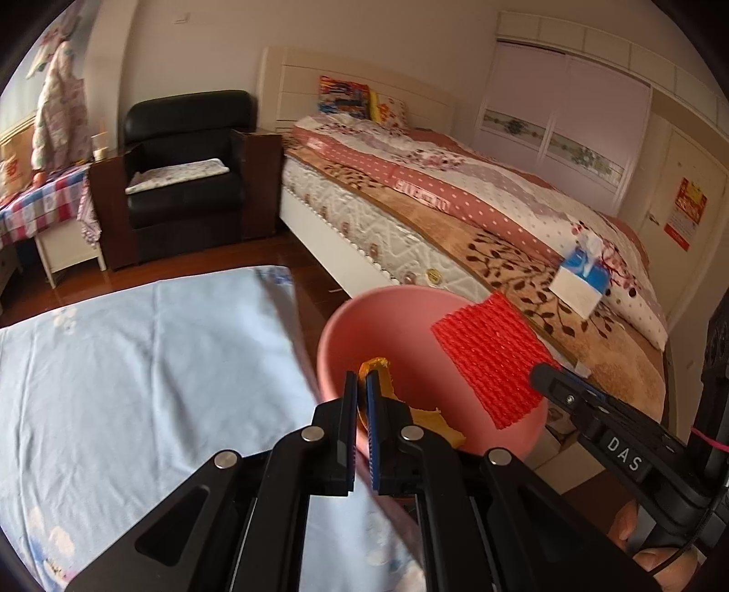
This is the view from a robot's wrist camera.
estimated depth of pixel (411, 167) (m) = 0.725
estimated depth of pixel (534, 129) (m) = 1.984
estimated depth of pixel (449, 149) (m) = 1.566
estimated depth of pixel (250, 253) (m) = 1.259
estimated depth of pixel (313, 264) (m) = 1.291
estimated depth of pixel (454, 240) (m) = 0.572
